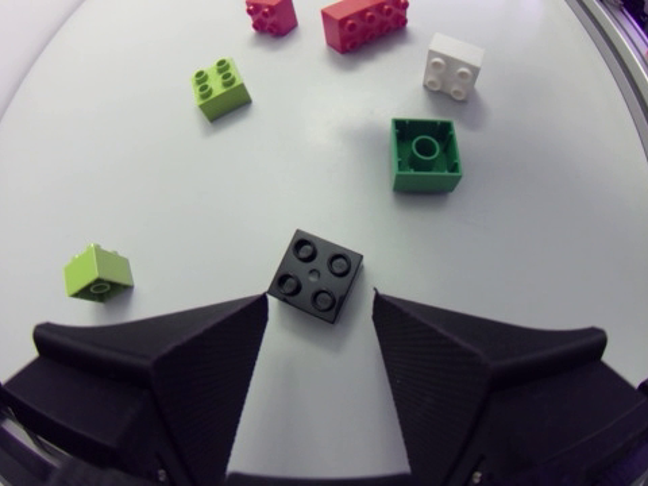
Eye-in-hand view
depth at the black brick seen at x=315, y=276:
12.8 centimeters
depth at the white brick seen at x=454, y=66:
13.9 centimeters
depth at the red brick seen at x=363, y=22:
16.2 centimeters
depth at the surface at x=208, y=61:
19.7 centimeters
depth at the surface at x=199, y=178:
16.8 centimeters
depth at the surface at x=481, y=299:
13.2 centimeters
